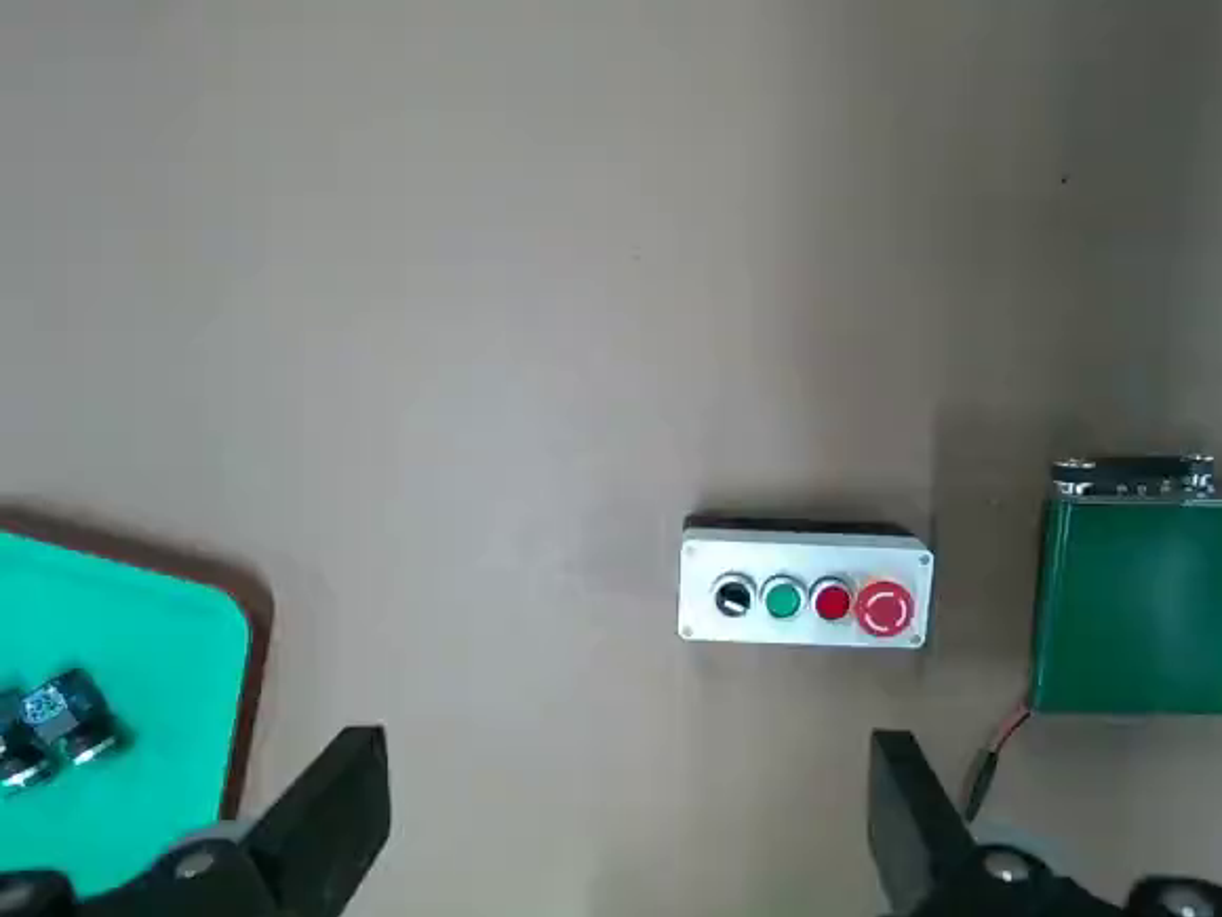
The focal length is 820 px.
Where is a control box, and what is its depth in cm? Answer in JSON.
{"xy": [765, 582], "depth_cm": 55.0}
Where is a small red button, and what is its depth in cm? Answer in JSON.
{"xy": [881, 603], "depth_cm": 53.9}
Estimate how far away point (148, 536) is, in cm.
62.4
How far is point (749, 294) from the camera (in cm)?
58.0
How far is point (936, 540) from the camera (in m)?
0.612
